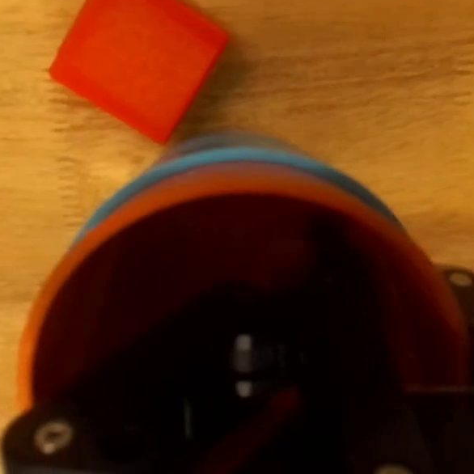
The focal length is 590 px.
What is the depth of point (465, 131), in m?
0.197
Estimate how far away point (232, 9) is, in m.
0.184
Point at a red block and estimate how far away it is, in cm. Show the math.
Pixel: (143, 46)
Edges: (78, 13), (199, 87)
Span in the image = √((199 - 78)² + (87 - 13)²) = 142 px
True span ≈ 3.7 cm
Depth = focal length · true span / span in the image = 590 · 3.7 / 142 = 15.4 cm
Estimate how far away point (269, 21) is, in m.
0.185
